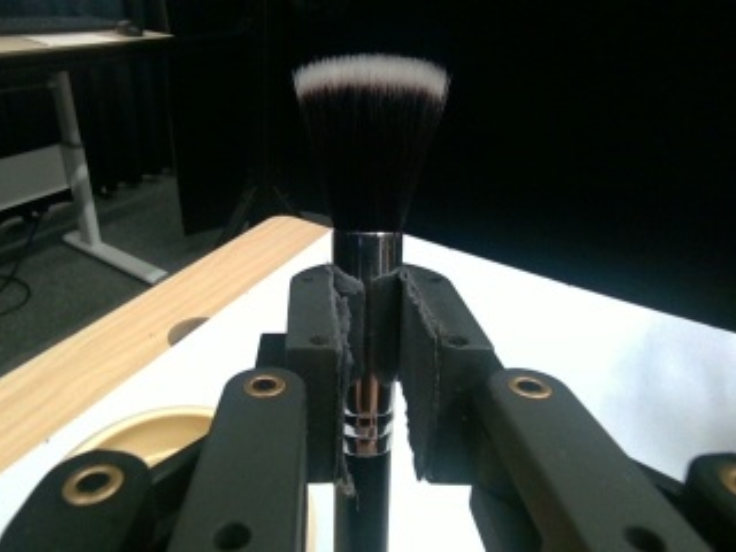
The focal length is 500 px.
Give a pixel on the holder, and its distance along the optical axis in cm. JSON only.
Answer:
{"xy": [139, 433], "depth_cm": 19.6}

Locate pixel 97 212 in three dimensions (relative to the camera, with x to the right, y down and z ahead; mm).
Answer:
(-1121, -263, 1963)

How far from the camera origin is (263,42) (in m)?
1.30

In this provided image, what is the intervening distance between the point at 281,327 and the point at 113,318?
0.509ft

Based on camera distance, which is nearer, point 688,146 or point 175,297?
point 175,297

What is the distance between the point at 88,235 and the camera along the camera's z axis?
1.64 metres

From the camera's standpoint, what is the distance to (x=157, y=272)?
1.59m

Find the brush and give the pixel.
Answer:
[369, 173]

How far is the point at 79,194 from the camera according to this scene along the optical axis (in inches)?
61.00

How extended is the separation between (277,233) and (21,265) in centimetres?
148.3

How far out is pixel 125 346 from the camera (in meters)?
0.40

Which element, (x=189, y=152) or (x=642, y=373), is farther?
(x=189, y=152)

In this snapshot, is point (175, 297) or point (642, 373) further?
point (175, 297)

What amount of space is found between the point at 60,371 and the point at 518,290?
16.19 inches

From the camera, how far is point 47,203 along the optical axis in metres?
1.88

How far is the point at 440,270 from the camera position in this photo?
0.52m

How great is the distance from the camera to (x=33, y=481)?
0.859 feet

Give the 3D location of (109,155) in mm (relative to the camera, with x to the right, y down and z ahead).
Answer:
(-1105, -517, 2024)

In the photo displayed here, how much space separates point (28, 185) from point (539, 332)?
1609mm
